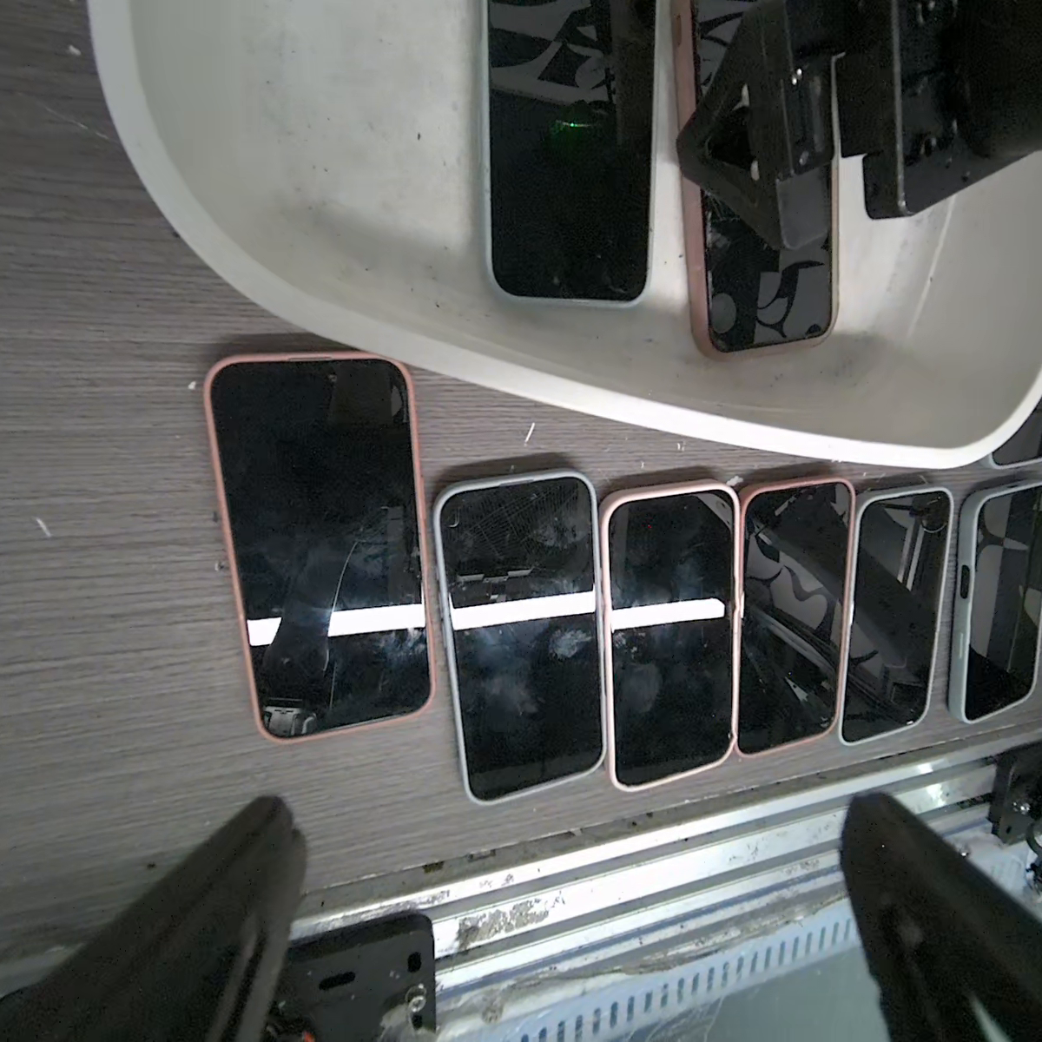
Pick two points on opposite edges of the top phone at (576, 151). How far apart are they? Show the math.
Real size: about 7.0 cm
Edge pixels: (484, 150), (651, 152)
Size in pixels = sqrt((651 - 484)^2 + (152 - 150)^2) = 167 px
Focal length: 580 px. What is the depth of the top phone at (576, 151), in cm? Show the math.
Distance = focal length * real size / size in pixels = 580 * 7.0 / 167 = 24.3 cm
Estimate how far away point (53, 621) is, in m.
0.213
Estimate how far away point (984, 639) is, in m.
0.385
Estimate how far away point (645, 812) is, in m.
0.323
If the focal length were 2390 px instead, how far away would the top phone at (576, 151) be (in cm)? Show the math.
Distance = focal length * real size / size in pixels = 2390 * 7.0 / 167 = 100.2 cm
